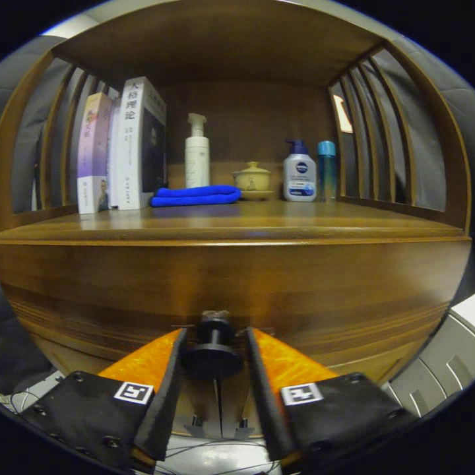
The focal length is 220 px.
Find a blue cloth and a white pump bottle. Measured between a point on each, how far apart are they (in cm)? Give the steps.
Blue cloth: at (220, 193), depth ≈ 31.2 cm
White pump bottle: at (196, 156), depth ≈ 33.9 cm
Difference in the image plane ≈ 9.7 cm
Depth difference = 33.9 - 31.2 = 2.7 cm
Straight-line distance = sqrt(difference in the image plane^2 + depth difference^2) = sqrt(9.7^2 + 2.7^2) = 10.1 cm
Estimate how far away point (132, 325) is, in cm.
14.4
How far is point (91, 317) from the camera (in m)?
0.145
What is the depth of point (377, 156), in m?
0.270
